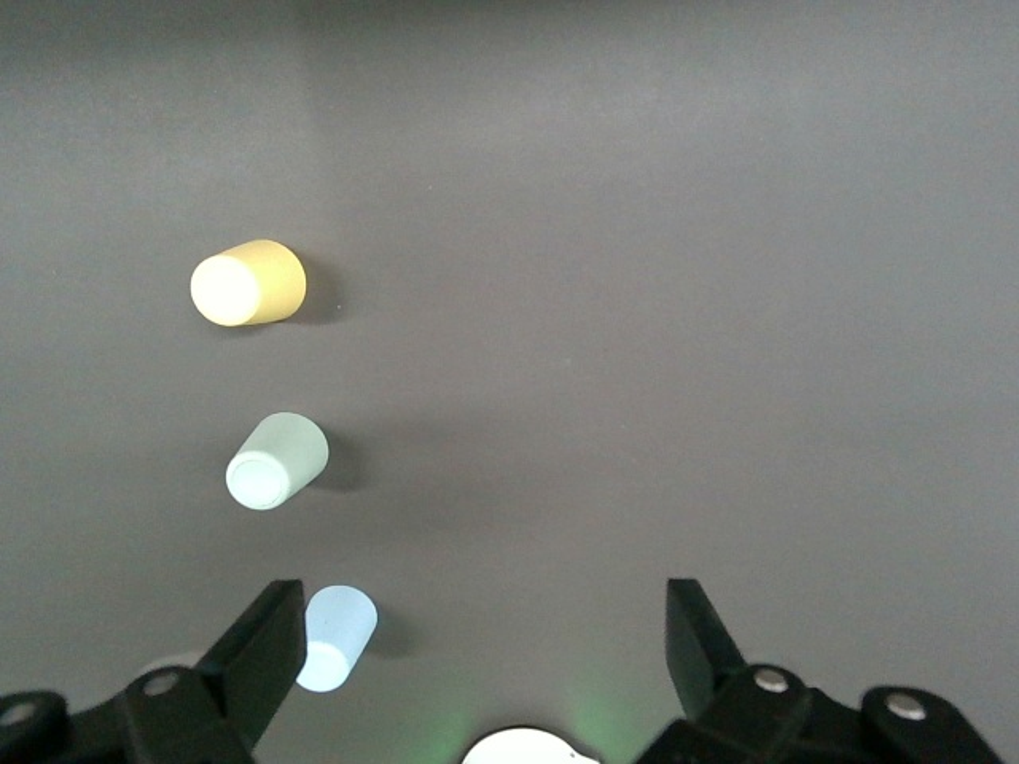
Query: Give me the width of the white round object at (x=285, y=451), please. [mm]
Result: 66
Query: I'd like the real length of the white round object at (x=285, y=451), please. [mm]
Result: 102
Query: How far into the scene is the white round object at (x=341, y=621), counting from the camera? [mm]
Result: 616
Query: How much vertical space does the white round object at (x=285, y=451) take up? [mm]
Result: 94
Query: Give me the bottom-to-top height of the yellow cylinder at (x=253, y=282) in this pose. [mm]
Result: 88
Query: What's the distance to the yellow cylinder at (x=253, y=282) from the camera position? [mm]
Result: 491
